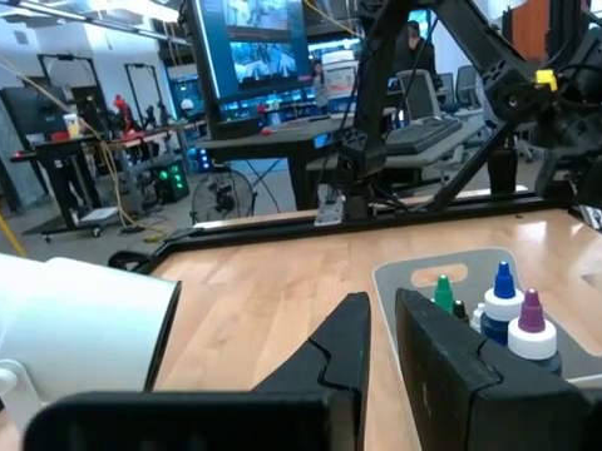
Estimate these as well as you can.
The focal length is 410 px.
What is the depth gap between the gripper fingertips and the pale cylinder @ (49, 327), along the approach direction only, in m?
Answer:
0.129 m along the approach axis.
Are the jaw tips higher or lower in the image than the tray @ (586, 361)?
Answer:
The jaw tips are higher in the image.
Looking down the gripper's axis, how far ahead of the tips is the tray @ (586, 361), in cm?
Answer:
13.3 cm from the fingertips.
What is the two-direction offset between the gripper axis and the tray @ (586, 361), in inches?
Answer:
It's 6.2 in to the right and 4.9 in down.
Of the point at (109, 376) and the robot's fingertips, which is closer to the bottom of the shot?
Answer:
The point at (109, 376) is closer to the bottom edge than the robot's fingertips.
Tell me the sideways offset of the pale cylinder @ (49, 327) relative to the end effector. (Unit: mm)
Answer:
It comes to 202 mm to the left.
